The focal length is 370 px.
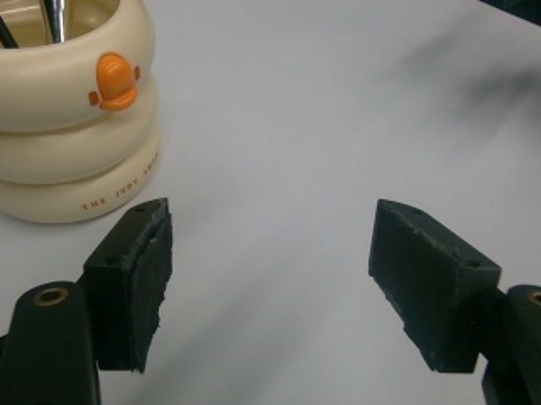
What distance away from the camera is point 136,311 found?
0.070m

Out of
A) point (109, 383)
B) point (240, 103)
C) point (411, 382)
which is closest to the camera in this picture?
point (109, 383)

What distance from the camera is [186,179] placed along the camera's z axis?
0.227 m

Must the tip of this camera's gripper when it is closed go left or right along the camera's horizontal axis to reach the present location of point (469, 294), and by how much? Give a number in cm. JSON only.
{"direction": "right", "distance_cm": 3.8}

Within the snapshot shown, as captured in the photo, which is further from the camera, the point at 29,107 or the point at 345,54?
the point at 345,54

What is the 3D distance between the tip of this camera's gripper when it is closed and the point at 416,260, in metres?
0.044

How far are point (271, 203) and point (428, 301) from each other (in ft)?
0.510

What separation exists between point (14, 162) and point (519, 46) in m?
0.505

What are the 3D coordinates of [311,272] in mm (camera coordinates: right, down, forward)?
(23, 39, 208)

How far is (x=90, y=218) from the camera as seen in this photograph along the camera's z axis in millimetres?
196

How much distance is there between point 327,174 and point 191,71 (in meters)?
0.140

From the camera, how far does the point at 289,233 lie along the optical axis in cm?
22.0

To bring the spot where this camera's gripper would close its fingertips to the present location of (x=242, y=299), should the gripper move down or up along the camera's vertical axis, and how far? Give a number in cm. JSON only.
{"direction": "down", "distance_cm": 4.3}

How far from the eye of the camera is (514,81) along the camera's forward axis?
0.384 meters

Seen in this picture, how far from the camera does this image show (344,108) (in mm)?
304

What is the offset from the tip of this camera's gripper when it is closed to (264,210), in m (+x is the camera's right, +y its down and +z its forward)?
(-0.004, -0.003, 0.112)

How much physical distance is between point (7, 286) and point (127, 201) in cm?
7.3

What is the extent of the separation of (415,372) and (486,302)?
134mm

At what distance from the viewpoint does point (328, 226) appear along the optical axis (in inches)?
9.02

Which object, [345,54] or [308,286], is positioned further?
[345,54]

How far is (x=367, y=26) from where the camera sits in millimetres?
396

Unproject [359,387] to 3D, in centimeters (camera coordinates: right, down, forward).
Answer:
(4.1, 8.7, 17.6)

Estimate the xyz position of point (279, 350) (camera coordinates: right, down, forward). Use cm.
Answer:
(0.4, 7.2, 17.8)

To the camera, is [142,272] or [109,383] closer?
[142,272]

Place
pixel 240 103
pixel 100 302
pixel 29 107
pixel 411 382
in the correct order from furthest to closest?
pixel 240 103 → pixel 411 382 → pixel 29 107 → pixel 100 302

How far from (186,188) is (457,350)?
177 mm

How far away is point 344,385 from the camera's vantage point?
0.175 metres
